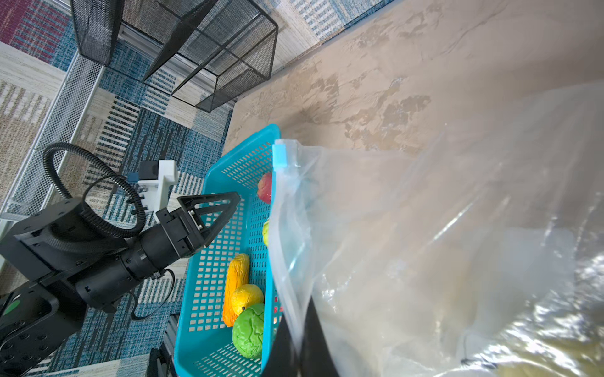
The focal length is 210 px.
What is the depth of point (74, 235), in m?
0.223
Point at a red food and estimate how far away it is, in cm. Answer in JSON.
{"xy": [265, 185], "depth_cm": 39.3}
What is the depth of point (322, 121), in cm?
40.8
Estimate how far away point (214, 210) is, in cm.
30.1
